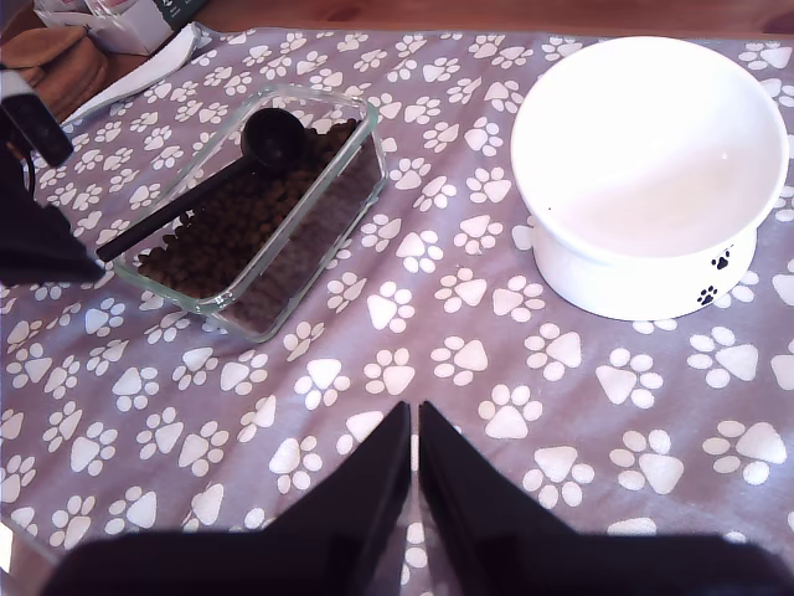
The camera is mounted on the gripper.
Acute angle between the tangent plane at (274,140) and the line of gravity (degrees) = 53
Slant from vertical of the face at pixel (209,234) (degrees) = 77
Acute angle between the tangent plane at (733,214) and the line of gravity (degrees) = 70
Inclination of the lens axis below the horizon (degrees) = 51
